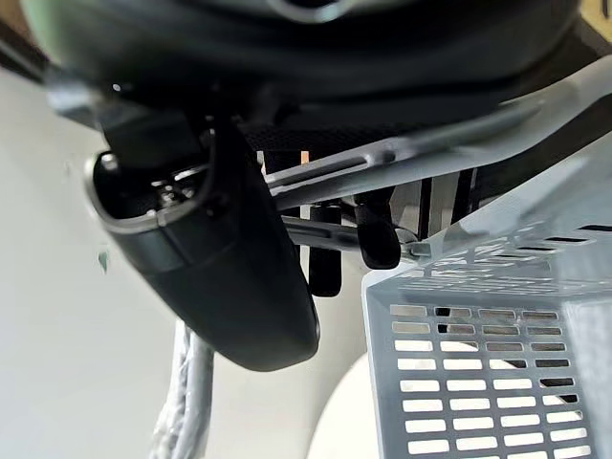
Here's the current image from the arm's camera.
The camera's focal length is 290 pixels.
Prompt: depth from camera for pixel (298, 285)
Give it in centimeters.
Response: About 7.7cm from the camera.

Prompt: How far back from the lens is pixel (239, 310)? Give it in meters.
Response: 0.069m from the camera.

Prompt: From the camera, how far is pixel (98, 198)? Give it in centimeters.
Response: That's 5.3cm.

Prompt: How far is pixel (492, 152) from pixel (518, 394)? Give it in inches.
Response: 10.1in or so.

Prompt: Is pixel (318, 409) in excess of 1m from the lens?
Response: no

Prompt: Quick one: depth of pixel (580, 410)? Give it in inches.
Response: 9.4in or so.

